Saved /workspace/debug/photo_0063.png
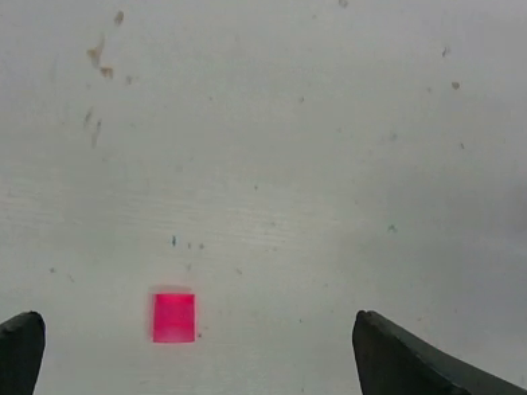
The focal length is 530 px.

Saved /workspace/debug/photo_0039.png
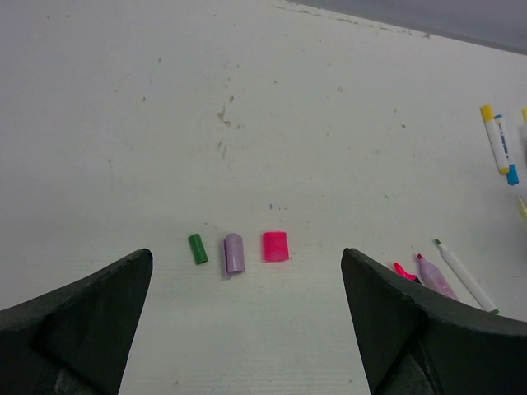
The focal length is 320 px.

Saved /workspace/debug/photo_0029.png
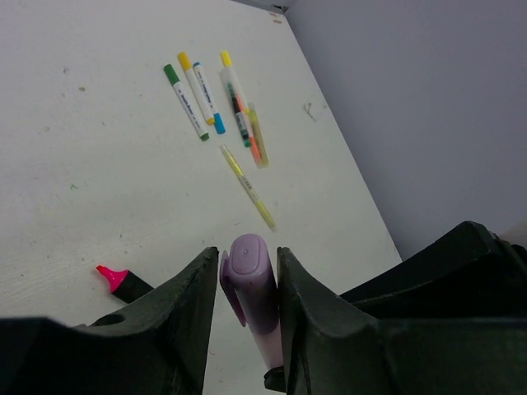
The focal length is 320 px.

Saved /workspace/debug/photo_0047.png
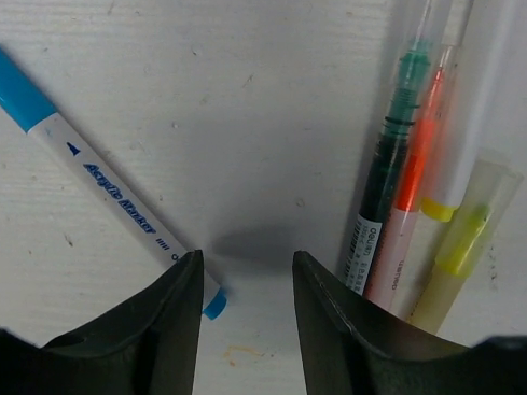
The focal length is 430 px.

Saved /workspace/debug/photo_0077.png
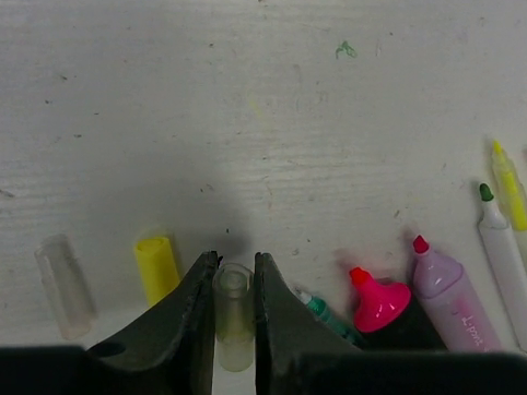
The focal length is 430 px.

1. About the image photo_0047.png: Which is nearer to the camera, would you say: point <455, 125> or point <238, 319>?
point <455, 125>
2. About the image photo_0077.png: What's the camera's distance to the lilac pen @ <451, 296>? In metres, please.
0.178 m
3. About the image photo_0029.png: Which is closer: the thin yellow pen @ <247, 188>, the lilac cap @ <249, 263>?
the lilac cap
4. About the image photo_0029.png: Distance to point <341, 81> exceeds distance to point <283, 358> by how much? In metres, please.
0.634 m
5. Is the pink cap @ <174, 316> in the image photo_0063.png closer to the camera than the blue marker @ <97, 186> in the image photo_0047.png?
no
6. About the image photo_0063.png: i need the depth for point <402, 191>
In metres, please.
0.392 m
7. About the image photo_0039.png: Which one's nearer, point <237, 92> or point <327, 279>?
point <327, 279>
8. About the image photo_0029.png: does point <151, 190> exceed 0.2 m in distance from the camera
yes
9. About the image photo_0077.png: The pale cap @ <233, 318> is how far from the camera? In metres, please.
0.132 m
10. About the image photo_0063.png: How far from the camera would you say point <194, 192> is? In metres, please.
0.346 m
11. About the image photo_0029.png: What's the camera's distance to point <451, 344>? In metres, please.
0.033 m
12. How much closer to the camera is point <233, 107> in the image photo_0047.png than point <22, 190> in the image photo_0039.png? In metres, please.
0.176 m
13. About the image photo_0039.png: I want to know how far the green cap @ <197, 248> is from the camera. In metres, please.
0.330 m
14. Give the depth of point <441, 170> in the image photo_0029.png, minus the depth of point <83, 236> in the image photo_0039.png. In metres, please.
0.367 m
